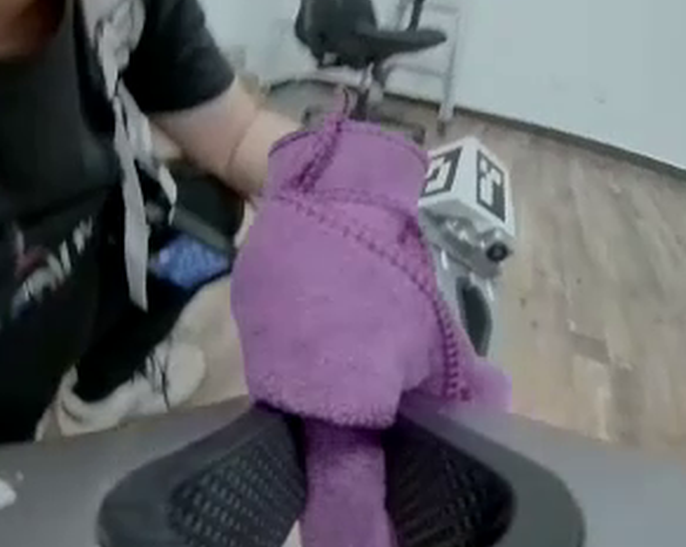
Q: Need the farther of the surface at (358, 461) and the surface at (597, 80) from the camera.
A: surface at (597, 80)
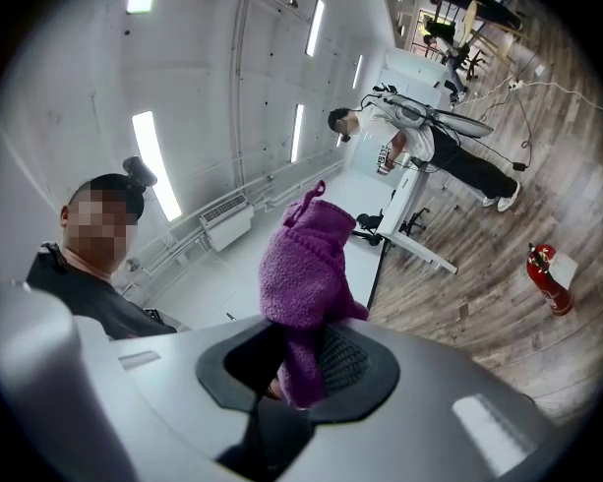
Q: Need the farther of the surface at (282, 207) and the surface at (386, 253) from the camera.
A: surface at (282, 207)
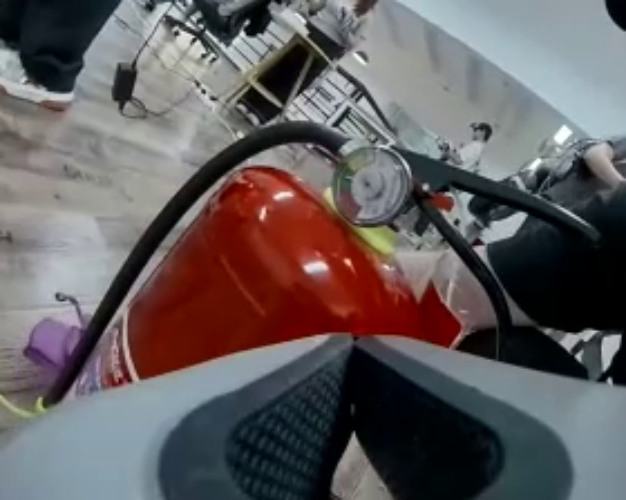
Q: Need the farther of the surface at (128, 168) and the surface at (146, 108) from the camera.
A: surface at (146, 108)
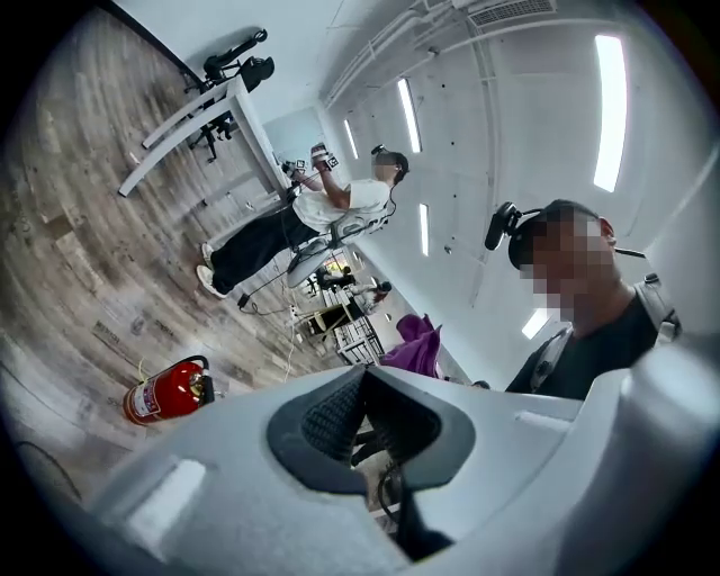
Q: Need the farther of the surface at (462, 212) and the surface at (344, 331) from the camera.
A: surface at (344, 331)
